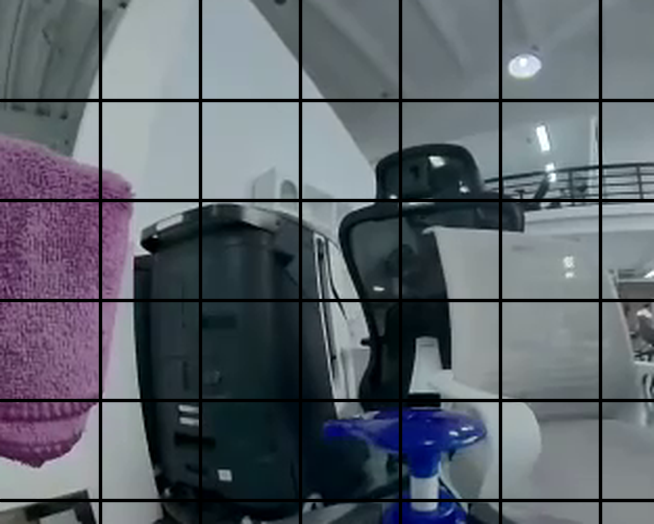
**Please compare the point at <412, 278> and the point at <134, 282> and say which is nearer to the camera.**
The point at <412, 278>

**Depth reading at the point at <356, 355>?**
~131.4 centimetres

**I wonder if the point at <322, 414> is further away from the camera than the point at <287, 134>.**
No

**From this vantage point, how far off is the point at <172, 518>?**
~88.0 centimetres

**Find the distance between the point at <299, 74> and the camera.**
~318.3 centimetres

